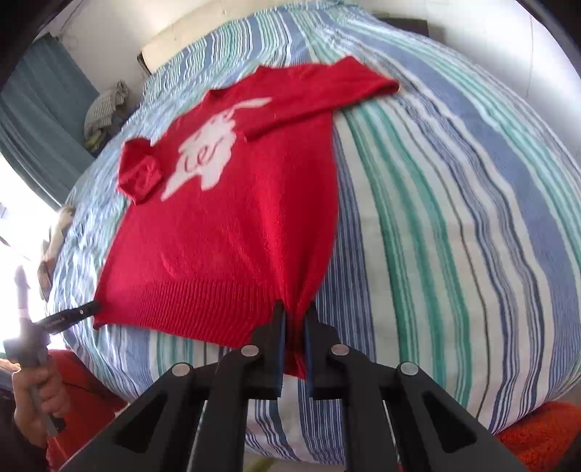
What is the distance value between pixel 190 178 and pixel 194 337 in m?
0.20

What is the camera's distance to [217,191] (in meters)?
0.22

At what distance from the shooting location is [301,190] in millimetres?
171

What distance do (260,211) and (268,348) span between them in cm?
12.2

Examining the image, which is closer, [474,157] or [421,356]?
[421,356]

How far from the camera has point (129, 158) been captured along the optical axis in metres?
0.34

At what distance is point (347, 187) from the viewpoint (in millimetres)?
178

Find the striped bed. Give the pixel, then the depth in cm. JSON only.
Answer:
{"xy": [454, 218], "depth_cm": 13.4}

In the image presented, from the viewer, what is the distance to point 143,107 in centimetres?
107.4

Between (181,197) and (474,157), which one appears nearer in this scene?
(474,157)

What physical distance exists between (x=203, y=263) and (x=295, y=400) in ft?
0.42

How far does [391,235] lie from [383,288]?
39 mm

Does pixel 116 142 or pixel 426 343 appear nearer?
pixel 426 343

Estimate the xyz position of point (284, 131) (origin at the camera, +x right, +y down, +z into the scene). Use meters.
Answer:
(-0.010, -0.132, 0.227)

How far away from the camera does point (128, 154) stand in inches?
13.27

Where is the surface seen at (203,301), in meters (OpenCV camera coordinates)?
(-0.070, 0.041, 0.162)

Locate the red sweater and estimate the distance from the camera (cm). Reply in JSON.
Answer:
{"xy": [232, 225], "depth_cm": 18.5}

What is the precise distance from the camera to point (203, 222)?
0.664 feet

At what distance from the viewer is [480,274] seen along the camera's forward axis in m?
0.11
